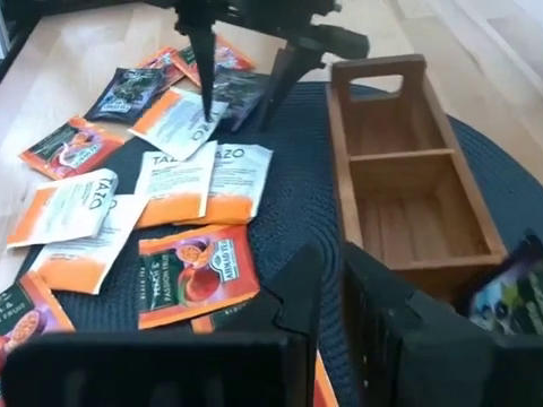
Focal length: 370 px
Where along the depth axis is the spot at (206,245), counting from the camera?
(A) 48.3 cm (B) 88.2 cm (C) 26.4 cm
C
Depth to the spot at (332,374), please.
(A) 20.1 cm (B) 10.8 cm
A
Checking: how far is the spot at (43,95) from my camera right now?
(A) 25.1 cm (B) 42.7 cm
B
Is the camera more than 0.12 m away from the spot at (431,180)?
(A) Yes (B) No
A
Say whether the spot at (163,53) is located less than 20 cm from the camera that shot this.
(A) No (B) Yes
A
